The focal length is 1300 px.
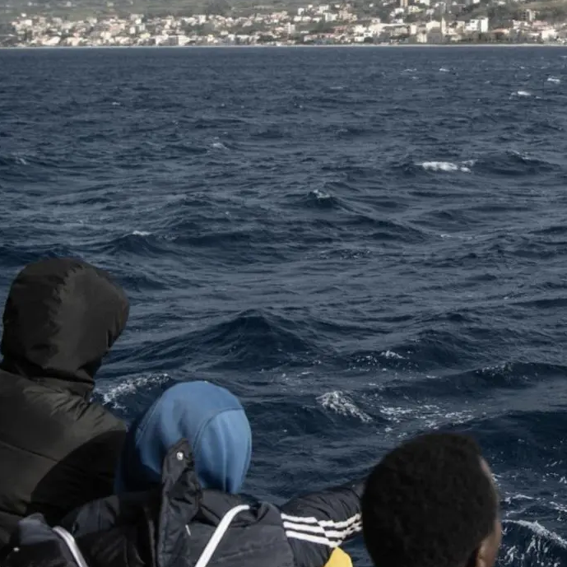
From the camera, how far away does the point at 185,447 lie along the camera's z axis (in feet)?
9.67

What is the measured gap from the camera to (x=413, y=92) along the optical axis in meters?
70.9

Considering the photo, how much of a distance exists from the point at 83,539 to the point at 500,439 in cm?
861

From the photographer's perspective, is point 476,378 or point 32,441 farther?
point 476,378

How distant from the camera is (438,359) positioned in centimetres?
1371

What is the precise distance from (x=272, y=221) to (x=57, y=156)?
44.7ft

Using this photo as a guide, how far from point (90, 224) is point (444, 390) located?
39.8 feet

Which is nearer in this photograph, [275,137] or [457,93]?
[275,137]

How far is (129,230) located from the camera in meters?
22.5

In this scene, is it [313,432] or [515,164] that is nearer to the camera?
[313,432]

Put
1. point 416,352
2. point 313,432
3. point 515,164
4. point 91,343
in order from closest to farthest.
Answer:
1. point 91,343
2. point 313,432
3. point 416,352
4. point 515,164

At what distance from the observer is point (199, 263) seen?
64.2 ft

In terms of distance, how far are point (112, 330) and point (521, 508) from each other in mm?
6689

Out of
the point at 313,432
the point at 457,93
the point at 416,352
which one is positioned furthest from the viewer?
the point at 457,93

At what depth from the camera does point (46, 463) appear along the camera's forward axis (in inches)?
140

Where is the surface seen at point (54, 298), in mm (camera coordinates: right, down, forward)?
(-637, 41, 3608)

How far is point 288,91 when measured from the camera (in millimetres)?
72150

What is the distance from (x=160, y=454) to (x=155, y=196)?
2453cm

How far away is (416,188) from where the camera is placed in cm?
2789

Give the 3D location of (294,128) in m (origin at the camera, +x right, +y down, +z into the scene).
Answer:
(0.37, -5.36, 44.92)

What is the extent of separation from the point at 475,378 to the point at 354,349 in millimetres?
1550

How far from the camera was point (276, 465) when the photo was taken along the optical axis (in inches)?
419

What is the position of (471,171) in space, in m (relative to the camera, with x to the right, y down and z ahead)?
(4.45, -2.66, 30.77)
